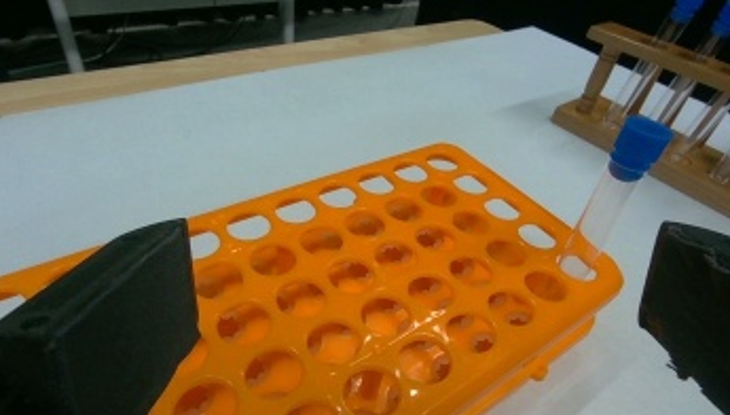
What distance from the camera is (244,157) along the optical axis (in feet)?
1.047

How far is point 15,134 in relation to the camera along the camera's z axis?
0.310 meters

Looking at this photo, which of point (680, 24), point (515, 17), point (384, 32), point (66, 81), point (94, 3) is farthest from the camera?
point (94, 3)

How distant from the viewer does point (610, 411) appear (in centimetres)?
20.0

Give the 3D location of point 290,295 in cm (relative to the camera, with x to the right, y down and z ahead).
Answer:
(-2.8, 3.4, 17.5)

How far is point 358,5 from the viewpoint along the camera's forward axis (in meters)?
2.462

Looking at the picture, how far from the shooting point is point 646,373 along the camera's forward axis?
0.713 feet

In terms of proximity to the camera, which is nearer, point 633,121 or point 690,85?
point 633,121

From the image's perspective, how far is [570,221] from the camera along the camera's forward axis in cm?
30.5

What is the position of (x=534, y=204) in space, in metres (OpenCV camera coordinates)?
(0.086, -0.002, 0.230)

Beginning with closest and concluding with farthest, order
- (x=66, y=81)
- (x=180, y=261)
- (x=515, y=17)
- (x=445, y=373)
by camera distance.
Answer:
(x=180, y=261), (x=445, y=373), (x=66, y=81), (x=515, y=17)

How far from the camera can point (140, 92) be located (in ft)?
1.344

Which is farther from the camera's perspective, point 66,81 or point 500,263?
point 66,81

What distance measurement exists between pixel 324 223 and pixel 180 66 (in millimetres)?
338

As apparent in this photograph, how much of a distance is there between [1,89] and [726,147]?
2.080 ft

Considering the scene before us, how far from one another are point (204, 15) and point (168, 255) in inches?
88.62

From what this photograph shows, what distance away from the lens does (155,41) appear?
75.50 inches

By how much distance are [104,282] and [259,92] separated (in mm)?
351

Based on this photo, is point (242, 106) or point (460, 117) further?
point (460, 117)

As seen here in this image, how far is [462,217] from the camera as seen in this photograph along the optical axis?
22.2 centimetres

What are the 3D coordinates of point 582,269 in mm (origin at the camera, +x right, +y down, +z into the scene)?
(94, 27, 196)

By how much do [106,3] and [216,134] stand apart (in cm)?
147.8

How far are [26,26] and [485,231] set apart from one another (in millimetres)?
2102
